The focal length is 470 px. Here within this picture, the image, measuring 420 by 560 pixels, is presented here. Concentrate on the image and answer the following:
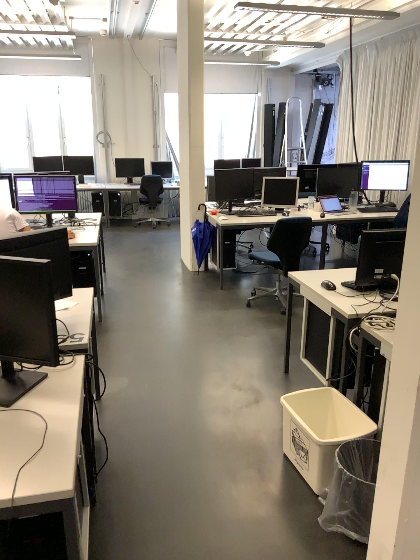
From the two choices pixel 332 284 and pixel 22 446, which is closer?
pixel 22 446

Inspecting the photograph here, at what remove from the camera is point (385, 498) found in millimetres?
1528

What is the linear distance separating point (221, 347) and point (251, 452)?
128 centimetres

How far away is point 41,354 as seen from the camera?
5.11ft

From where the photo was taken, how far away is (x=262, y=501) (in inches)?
82.8

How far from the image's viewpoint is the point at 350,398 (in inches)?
100

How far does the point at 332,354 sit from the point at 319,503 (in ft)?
2.83

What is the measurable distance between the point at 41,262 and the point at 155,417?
1532 millimetres

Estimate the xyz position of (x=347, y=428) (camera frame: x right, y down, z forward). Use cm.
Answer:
(66, 74, 222)

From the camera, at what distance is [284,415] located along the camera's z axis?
2.38 m

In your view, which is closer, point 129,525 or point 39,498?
point 39,498

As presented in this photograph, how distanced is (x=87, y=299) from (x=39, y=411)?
1.02 meters

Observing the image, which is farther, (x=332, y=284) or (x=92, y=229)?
(x=92, y=229)

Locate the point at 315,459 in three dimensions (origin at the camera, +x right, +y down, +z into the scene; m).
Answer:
(0.48, 0.84, 2.11)

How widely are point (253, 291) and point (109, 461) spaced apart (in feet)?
8.66

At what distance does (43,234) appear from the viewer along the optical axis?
7.32 feet

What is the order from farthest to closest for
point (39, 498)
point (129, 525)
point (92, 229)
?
point (92, 229) → point (129, 525) → point (39, 498)

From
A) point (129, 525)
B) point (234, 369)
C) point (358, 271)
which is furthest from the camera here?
point (234, 369)

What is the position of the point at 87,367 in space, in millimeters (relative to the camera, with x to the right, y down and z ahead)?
(-466, 359, 1788)

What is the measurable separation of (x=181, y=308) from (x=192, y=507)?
2526 millimetres

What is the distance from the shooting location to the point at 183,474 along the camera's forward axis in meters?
2.25

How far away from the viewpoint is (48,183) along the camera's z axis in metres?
4.47

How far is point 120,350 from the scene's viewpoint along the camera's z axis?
357cm
